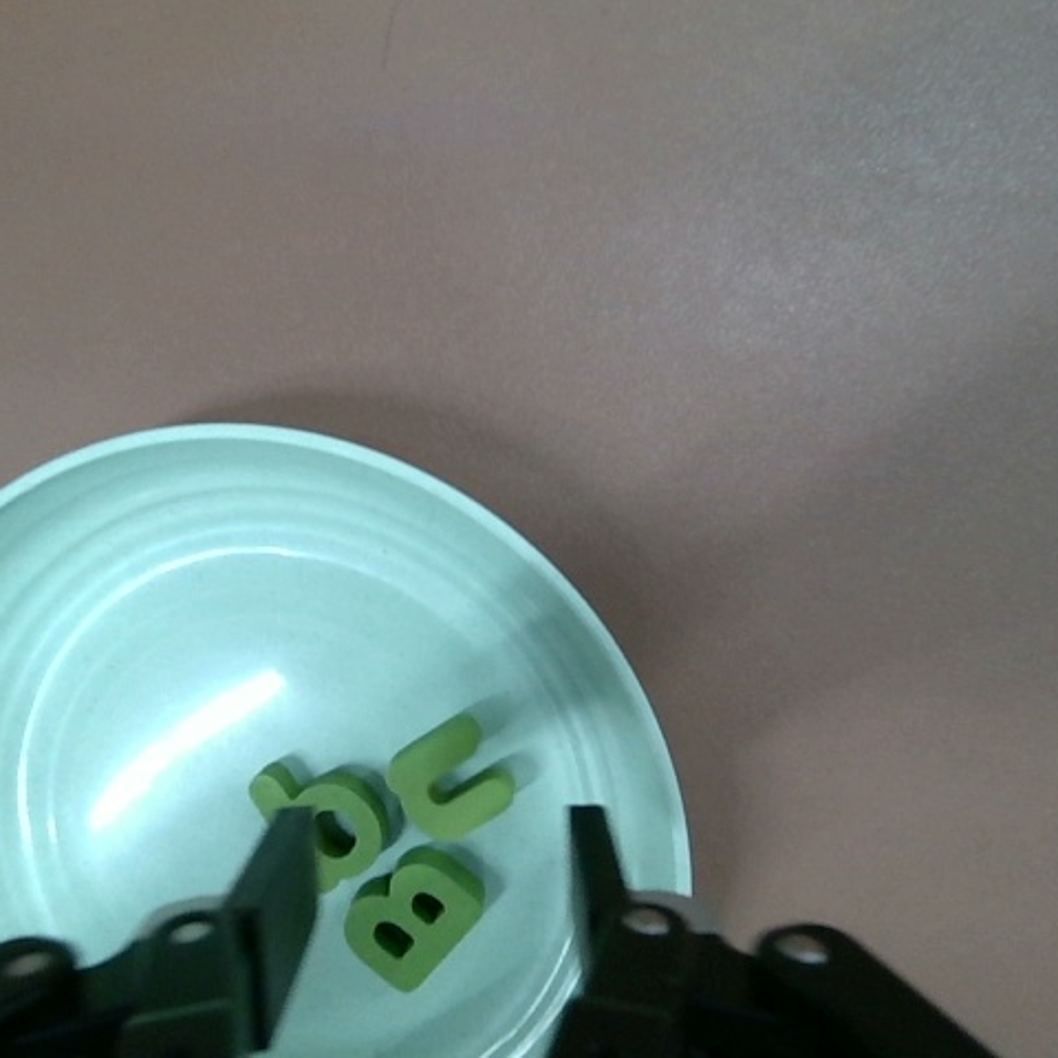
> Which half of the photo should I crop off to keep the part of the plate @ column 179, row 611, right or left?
right
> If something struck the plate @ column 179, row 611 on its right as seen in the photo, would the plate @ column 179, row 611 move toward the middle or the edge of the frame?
the edge
